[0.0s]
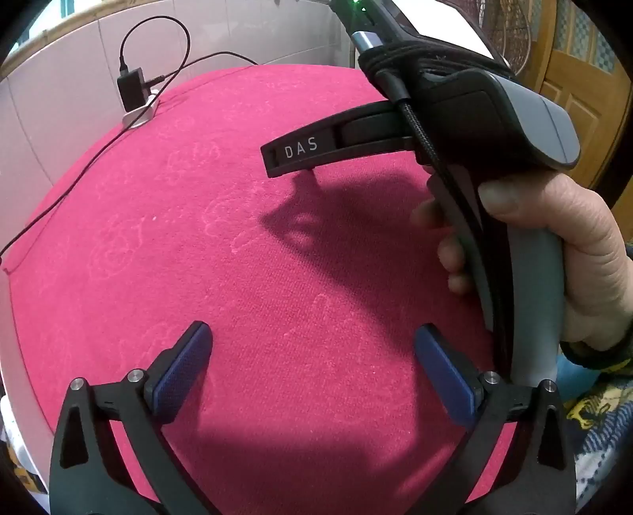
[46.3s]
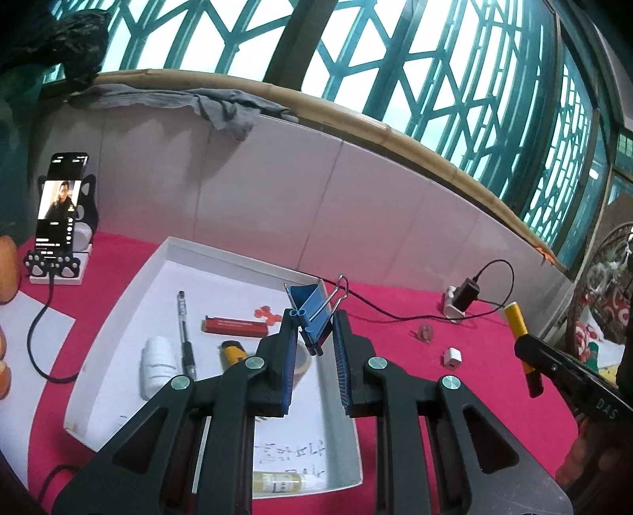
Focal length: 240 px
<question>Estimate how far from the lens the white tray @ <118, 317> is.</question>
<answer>192 millimeters</answer>
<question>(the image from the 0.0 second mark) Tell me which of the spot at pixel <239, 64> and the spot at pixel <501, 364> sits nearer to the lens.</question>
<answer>the spot at pixel <501, 364></answer>
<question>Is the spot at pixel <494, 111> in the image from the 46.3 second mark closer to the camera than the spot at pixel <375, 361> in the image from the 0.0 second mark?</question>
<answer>no</answer>
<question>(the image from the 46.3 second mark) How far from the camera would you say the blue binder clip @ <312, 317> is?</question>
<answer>106 millimeters</answer>
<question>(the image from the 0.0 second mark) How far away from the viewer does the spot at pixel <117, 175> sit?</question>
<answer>197 millimeters</answer>
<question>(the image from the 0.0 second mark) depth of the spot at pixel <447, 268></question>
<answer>111 millimeters</answer>
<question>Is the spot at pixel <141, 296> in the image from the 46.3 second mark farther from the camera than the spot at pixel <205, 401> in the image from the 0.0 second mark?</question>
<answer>yes</answer>
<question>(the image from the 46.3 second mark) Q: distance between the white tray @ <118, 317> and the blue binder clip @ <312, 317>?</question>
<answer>226 millimeters</answer>
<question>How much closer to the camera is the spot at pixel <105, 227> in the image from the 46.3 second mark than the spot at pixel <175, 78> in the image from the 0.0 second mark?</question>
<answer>59 millimeters</answer>
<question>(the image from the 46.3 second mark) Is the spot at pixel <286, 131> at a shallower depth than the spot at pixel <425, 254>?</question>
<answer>yes</answer>
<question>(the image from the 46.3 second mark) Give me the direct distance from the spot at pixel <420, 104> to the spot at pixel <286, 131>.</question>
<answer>493 millimeters</answer>
